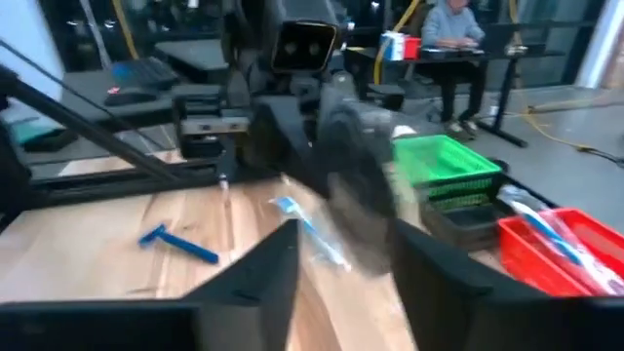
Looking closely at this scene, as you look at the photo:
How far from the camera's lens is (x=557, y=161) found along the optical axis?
2.588 meters

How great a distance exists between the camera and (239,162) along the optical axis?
571 millimetres

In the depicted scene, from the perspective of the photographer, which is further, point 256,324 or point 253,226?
point 253,226

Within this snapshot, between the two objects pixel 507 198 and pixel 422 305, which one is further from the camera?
pixel 507 198

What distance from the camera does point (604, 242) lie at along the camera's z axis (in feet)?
1.154

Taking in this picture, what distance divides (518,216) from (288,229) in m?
0.363

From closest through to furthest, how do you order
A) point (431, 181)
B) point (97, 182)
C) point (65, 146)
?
1. point (431, 181)
2. point (97, 182)
3. point (65, 146)

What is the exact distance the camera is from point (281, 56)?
22.9 centimetres

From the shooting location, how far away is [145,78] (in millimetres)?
905

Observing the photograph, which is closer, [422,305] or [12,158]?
[422,305]

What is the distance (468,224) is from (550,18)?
4833 millimetres

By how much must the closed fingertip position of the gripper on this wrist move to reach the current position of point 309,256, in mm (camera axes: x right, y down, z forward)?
(-22, 85, 291)

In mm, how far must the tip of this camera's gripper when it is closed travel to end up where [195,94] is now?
159

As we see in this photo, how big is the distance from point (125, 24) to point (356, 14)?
2.179 m

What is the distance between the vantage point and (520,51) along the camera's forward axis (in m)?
2.590

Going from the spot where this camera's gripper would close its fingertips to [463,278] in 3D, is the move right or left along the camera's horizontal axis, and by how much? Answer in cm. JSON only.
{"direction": "right", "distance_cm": 1.9}

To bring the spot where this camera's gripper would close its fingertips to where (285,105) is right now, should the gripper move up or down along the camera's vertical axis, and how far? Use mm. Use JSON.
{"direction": "up", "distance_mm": 66}

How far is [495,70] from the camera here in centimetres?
329.2

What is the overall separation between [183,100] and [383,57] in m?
2.271

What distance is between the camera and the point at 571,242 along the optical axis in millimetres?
335

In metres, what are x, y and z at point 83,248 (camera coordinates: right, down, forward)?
(-0.314, 0.098, 0.416)

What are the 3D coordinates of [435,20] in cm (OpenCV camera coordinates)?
(106.3, -140.2, 284.7)

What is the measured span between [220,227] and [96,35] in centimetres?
317.3

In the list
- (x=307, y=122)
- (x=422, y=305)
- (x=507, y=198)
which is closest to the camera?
(x=422, y=305)

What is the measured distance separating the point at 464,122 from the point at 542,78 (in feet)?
6.652

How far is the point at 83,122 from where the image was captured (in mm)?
458

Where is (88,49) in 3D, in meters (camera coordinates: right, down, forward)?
(-2.036, -1.112, 2.752)
